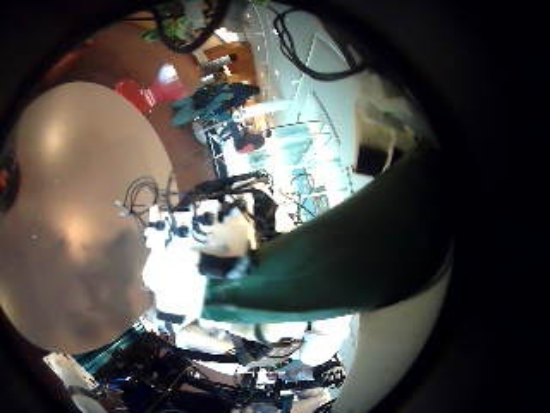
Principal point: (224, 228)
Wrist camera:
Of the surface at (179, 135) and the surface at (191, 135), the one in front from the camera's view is the surface at (179, 135).
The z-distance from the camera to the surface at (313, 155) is 321 cm.
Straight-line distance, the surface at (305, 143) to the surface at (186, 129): 374 cm.
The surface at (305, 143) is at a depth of 332 cm.
